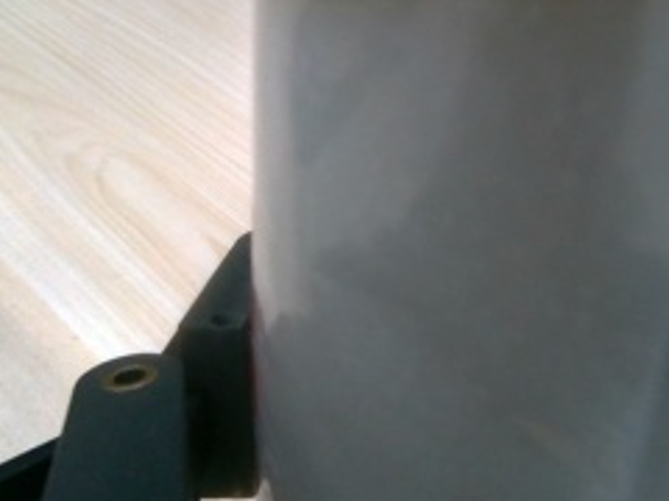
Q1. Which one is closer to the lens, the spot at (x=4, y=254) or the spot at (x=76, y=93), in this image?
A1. the spot at (x=4, y=254)

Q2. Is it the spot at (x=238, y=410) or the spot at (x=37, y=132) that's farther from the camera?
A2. the spot at (x=37, y=132)

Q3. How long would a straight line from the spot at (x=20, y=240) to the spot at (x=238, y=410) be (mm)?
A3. 196 mm

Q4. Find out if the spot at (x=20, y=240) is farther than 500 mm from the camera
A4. no

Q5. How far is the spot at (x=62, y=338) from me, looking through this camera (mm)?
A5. 211 mm

